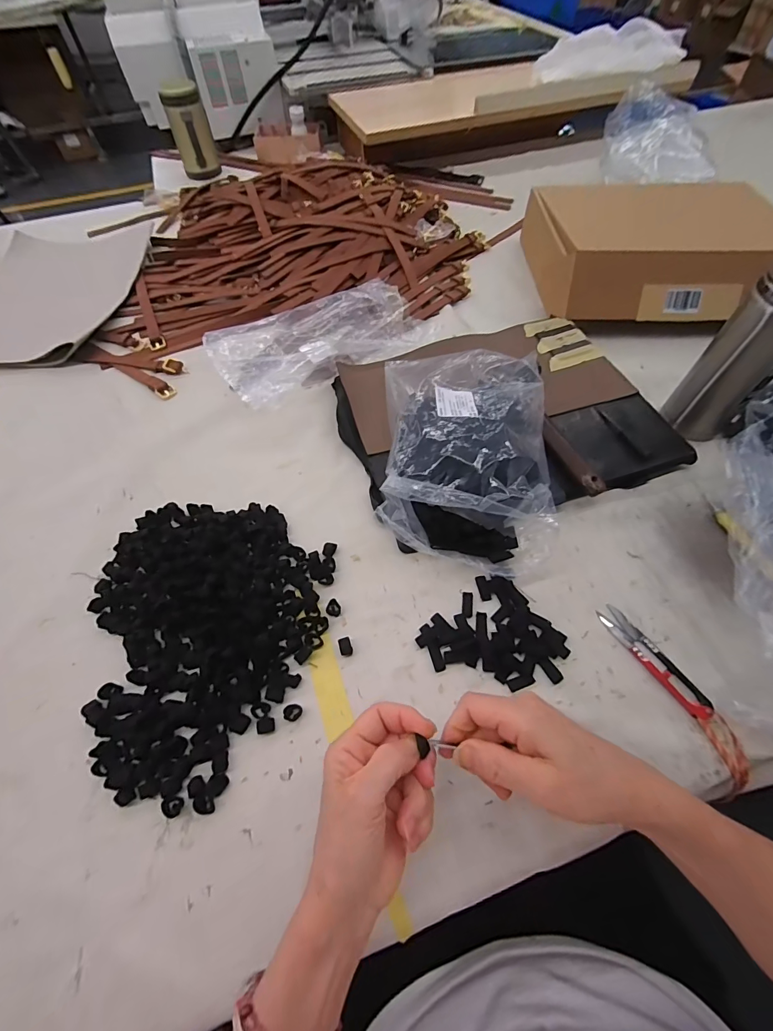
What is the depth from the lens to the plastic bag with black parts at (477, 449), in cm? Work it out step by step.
Edges: (488, 351), (490, 571)
True size parallel to the image plane ≈ 22.5 cm
Size in the image = √((490 − 488)² + (571 − 351)²) = 220 px
Focal length ≈ 400 px
Depth = focal length × true size ÷ size in the image = 400 × 22.5 ÷ 220 = 40.9 cm
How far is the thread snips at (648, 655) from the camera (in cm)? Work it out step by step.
Edges: (606, 612), (709, 716)
True size parallel to the image plane ≈ 12.6 cm
Size in the image = √((709 − 606)² + (716 − 612)²) = 146 px
Depth = focal length × true size ÷ size in the image = 400 × 12.6 ÷ 146 = 34.5 cm
